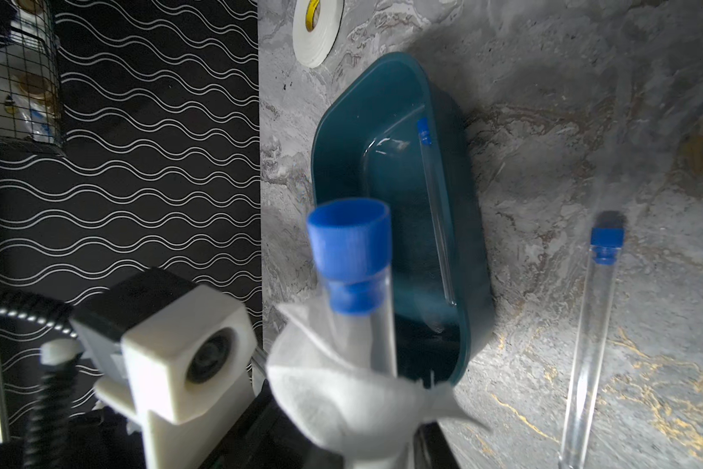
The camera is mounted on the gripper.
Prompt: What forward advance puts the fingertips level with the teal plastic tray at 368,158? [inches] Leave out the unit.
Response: 11

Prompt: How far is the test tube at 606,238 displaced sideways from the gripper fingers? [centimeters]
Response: 13 right

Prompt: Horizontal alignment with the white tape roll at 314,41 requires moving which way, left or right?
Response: left

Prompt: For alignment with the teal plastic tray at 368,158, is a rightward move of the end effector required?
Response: No

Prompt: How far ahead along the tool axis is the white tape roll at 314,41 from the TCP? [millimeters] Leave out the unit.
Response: 410

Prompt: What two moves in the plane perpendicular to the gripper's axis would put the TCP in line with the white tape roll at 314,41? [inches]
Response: 4 left and 6 up

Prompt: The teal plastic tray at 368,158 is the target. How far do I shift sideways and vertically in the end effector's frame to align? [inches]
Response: 1 left and 1 up

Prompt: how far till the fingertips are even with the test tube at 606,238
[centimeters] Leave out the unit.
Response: 9

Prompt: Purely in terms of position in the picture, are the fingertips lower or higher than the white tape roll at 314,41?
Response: Lower

